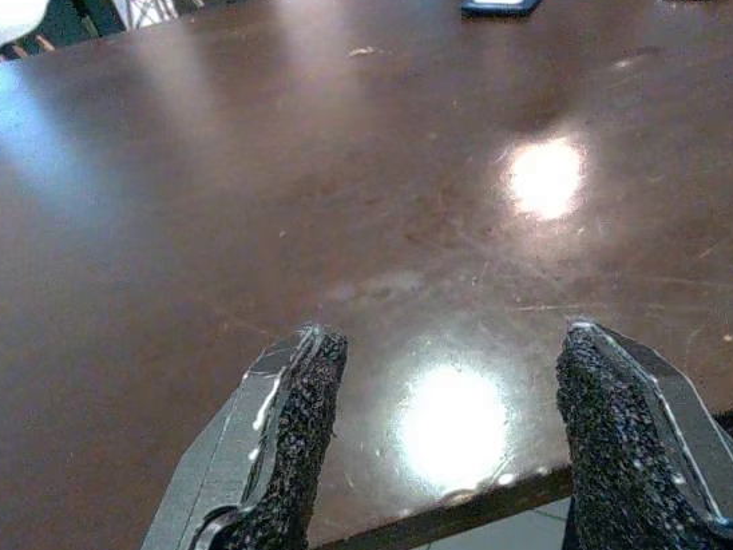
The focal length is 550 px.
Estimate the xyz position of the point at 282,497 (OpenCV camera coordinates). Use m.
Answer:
(-0.011, 0.029, 0.071)

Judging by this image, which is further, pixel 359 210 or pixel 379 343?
pixel 359 210

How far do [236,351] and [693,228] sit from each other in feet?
0.752

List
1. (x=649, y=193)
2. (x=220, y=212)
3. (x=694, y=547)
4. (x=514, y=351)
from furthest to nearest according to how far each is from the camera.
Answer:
(x=220, y=212), (x=649, y=193), (x=514, y=351), (x=694, y=547)

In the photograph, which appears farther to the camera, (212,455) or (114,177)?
(114,177)

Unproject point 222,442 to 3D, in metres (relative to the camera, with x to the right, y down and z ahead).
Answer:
(-0.020, 0.023, 0.075)

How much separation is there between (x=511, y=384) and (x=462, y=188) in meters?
0.142

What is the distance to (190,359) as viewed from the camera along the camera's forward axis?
26.3cm

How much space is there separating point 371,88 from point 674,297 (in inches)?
11.83

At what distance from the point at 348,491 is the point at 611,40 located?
1.313 feet

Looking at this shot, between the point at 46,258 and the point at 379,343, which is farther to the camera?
the point at 46,258

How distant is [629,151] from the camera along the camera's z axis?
308 mm

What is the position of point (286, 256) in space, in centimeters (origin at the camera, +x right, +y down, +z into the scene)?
(-4.4, -1.0, 30.7)

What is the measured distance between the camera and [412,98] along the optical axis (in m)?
0.416

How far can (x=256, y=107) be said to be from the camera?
46.2 centimetres

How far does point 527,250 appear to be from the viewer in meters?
0.266

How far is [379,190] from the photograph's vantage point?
1.097 feet

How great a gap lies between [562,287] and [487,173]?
0.347ft

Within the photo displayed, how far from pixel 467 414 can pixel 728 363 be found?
0.102 metres

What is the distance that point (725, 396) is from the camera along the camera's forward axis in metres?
0.190

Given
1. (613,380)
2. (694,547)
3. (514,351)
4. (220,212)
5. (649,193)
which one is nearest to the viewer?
(694,547)

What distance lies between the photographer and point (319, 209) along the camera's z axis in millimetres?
334

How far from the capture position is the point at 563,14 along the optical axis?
47.7 cm
